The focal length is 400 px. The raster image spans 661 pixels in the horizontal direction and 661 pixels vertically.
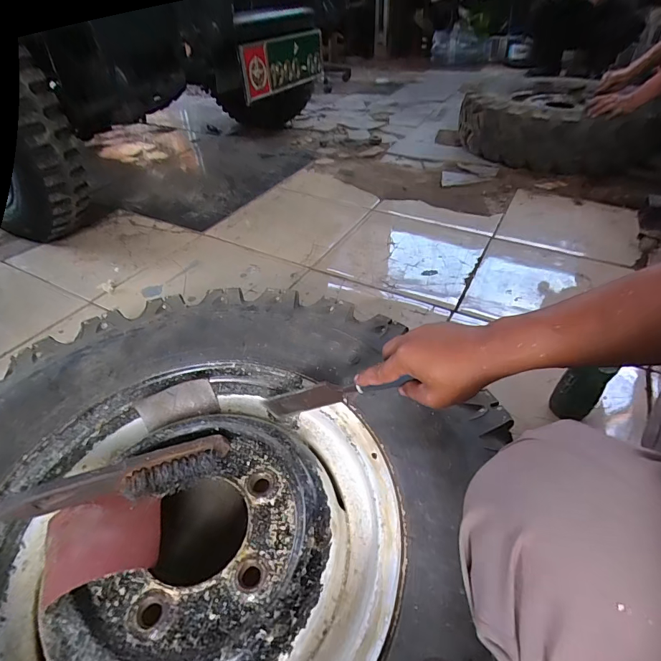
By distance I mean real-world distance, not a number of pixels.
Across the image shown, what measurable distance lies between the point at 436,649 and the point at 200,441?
314 mm

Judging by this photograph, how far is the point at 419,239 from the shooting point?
1.17m

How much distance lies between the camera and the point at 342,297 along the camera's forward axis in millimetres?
974

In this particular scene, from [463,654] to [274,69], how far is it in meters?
1.41

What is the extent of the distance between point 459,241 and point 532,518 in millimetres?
1109

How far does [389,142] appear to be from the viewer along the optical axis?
180.7cm

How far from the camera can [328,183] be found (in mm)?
1493

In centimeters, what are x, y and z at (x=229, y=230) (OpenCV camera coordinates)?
(-31.9, -31.4, 125.0)

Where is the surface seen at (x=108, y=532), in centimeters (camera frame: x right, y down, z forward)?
(-22.9, 20.8, 41.1)

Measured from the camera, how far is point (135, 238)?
1.25 meters

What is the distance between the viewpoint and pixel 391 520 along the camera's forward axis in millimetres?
424

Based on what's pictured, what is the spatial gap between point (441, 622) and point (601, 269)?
1051 millimetres

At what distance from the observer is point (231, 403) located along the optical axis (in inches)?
23.23

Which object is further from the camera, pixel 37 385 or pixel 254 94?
pixel 254 94

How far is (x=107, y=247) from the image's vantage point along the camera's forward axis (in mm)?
1199

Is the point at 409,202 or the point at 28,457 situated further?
the point at 409,202

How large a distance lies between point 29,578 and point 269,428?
0.29 meters

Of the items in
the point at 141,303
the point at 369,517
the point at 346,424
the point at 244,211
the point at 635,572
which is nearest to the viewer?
the point at 635,572

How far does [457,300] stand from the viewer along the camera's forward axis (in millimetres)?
993

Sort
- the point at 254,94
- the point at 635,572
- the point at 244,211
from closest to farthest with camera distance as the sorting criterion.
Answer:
the point at 635,572 → the point at 254,94 → the point at 244,211

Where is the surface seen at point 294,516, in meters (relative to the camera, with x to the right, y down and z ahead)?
(-0.041, 0.209, 0.448)

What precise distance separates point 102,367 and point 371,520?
41.2 cm

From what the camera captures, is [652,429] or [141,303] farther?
[141,303]
